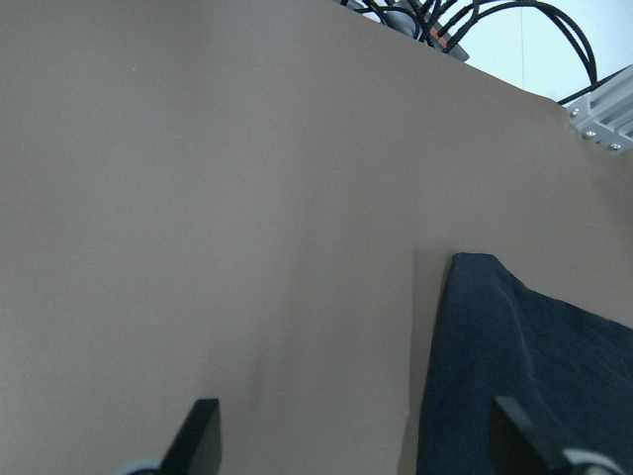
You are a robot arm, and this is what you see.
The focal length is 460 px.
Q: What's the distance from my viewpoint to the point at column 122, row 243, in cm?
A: It's about 25.3 centimeters away.
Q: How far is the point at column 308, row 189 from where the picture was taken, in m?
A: The camera is 0.308 meters from the point at column 308, row 189.
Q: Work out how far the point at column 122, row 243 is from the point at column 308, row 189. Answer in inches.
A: Around 4.7 inches.
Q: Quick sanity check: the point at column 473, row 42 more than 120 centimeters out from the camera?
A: No.
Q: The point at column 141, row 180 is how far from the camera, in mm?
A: It's roughly 270 millimeters from the lens.
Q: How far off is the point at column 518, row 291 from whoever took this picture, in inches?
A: 13.3 inches.
